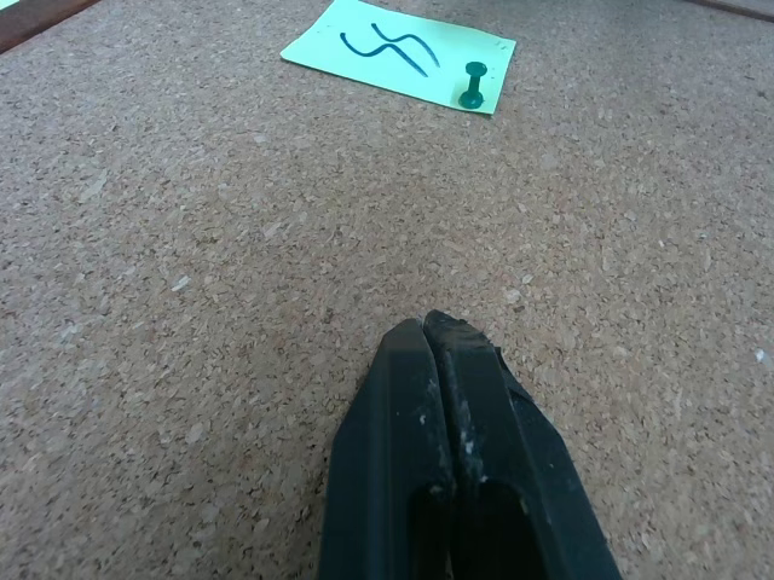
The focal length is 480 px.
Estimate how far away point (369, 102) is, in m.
0.155
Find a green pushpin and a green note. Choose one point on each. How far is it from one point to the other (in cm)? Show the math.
Green pushpin: at (472, 99), depth ≈ 15.4 cm
Green note: at (417, 57), depth ≈ 17.2 cm
Gap in the image plane ≈ 2.8 cm
Depth gap = 17.2 - 15.4 = 1.8 cm
Distance = √(gap in the image plane² + depth gap²) = √(2.8² + 1.8²) = 3.3 cm
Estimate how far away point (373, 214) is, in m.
0.126
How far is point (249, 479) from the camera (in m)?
0.087
